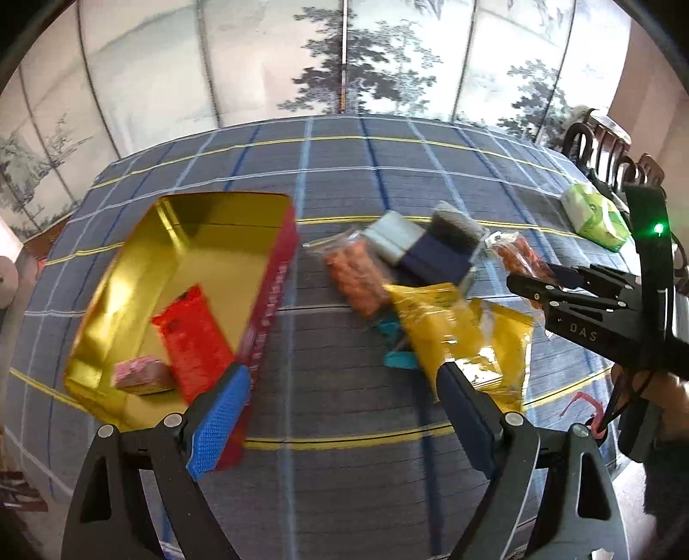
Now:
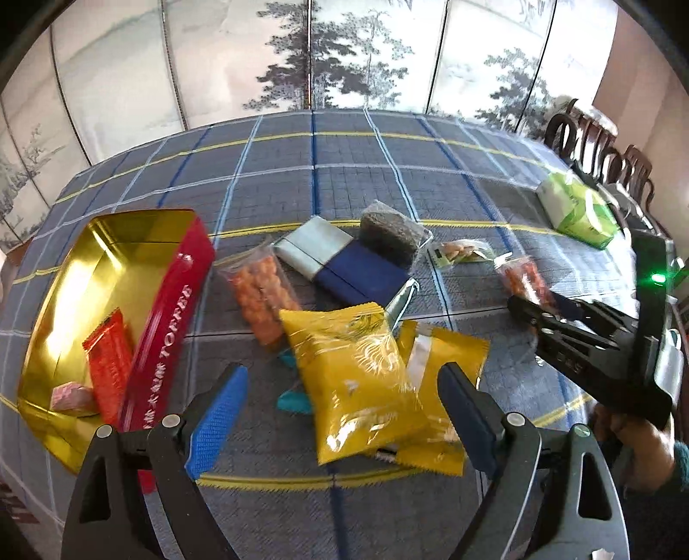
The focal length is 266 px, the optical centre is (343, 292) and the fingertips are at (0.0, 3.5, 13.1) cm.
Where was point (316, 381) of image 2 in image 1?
[425, 337]
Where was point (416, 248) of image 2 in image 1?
[478, 241]
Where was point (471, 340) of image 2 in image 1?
[522, 316]
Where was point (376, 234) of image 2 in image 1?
[443, 229]
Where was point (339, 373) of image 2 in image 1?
[442, 331]
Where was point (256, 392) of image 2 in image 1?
[355, 357]
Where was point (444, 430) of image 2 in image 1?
[510, 385]
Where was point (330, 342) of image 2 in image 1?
[430, 307]
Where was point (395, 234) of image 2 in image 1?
[461, 229]
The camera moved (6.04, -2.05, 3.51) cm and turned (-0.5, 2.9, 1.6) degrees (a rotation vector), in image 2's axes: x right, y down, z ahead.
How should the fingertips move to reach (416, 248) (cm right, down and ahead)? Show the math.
Match in image 1: (478, 241)
Lens distortion: too large to triangulate
Estimated depth ≈ 19.9 cm
Right of the camera ≈ 5.7 cm
Down from the camera ≈ -3.5 cm
From the fingertips = (right, down, depth) - fingertips = (5.7, -3.5, 19.9) - (0.0, 3.5, 13.1) = (5.7, -7.0, 6.8) cm
Would the fingertips close on that exact spot? no
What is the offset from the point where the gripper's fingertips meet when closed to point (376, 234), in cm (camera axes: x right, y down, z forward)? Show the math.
Match in image 1: (443, 229)
Lens distortion: too large to triangulate
Estimated depth ≈ 21.6 cm
Right of the camera = (x - centre x) · depth / focal length = (376 - 343) · 21.6 / 266 = 2.7 cm
Down from the camera = (y - centre y) · depth / focal length = (234 - 292) · 21.6 / 266 = -4.7 cm
From the fingertips = (right, down, depth) - fingertips = (2.7, -4.7, 21.6) - (0.0, 3.5, 13.1) = (2.7, -8.2, 8.5) cm
Would the fingertips close on that exact spot? no
